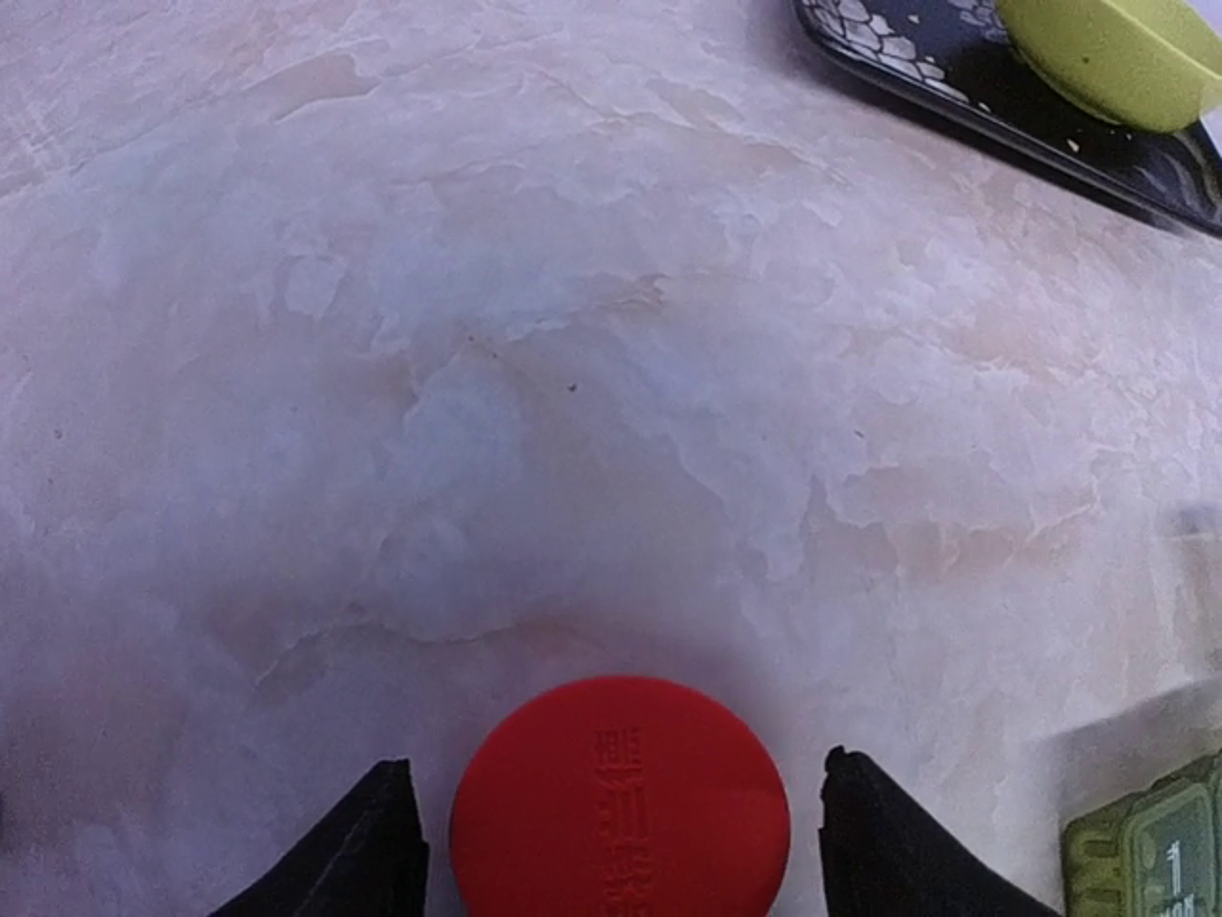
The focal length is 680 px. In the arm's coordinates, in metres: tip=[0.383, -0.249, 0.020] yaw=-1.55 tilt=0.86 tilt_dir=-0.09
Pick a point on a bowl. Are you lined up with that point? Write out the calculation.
Bowl: pixel (1117, 54)
Spot straight below the gripper: (622, 793)
Offset right in the image ≈ 0.162 m
Offset up in the image ≈ 0.184 m
Image right, in the arm's axes = (cos(yaw), sin(yaw)) = (cos(-1.55), sin(-1.55)) = (0.021, -1.000)
Image up, in the arm's axes = (-sin(yaw), cos(yaw)) = (1.000, 0.021)
Move = offset right · image right + offset up · image up = 0.162 · (0.021, -1.000) + 0.184 · (1.000, 0.021) = (0.187, -0.158) m
Goal = tip + move = (0.383, -0.249) + (0.187, -0.158) = (0.570, -0.407) m
Distance to move = √(0.187² + (-0.158)²) = 0.245 m
Lined up (within 0.02 m)? 0.245 ≥ 0.02, so no
